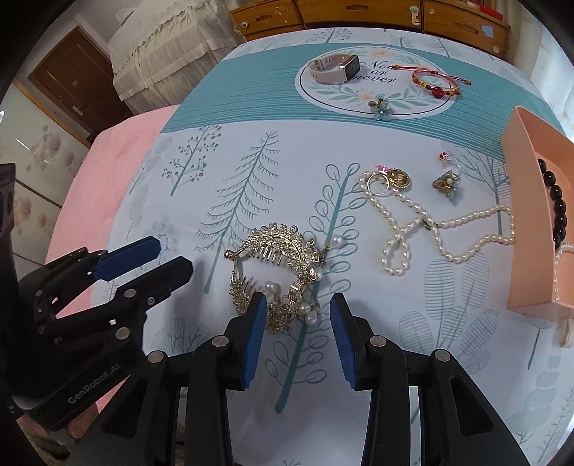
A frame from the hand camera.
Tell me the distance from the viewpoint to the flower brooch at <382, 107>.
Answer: 15.9 centimetres
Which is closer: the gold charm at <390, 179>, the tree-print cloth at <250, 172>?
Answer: the gold charm
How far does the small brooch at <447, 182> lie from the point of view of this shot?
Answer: 12.8 centimetres
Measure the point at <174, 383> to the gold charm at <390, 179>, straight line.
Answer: 17.6 centimetres
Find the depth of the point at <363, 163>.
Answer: 16.1 centimetres
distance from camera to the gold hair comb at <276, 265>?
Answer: 15.5 centimetres
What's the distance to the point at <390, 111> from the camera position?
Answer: 17.2 centimetres
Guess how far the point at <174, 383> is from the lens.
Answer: 6.3 centimetres
